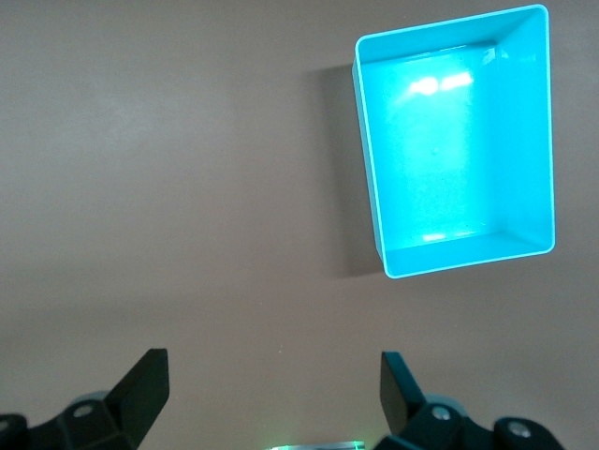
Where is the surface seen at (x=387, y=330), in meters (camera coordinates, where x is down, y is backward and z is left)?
(0.183, -0.637, -0.150)

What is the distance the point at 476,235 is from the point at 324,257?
0.26 meters

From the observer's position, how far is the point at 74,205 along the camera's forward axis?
1.937 feet

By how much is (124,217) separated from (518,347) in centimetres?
72.5

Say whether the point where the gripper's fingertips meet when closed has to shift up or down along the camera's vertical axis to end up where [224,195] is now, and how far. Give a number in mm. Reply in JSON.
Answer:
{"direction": "up", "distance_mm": 110}

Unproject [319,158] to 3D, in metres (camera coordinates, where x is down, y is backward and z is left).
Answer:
(-0.108, -0.581, -0.028)

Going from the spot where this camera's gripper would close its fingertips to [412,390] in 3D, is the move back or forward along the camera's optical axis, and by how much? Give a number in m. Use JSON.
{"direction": "back", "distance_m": 0.048}

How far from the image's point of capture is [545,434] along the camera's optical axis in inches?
3.68

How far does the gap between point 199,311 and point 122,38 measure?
450mm

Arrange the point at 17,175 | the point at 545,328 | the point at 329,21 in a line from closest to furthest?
the point at 329,21 < the point at 17,175 < the point at 545,328

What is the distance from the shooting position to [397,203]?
597 mm

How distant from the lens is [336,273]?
2.024 ft

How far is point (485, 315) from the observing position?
2.081 ft

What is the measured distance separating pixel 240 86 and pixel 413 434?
1.812ft

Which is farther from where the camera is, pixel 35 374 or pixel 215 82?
pixel 35 374

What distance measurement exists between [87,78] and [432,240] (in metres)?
0.61

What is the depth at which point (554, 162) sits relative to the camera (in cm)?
58.6

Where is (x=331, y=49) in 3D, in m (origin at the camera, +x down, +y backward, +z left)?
(-0.271, -0.551, -0.046)

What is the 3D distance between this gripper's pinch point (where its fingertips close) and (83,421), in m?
0.08

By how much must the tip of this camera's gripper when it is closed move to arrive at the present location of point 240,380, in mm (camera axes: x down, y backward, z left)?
(218, -488, 101)

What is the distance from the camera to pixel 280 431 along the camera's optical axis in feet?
2.21

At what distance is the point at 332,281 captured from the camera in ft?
2.03

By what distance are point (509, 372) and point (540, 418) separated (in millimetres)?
118

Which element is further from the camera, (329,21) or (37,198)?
(37,198)

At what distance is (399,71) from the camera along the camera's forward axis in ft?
1.83

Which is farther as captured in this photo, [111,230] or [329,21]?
[111,230]

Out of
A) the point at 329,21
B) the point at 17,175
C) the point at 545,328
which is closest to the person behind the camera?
the point at 329,21
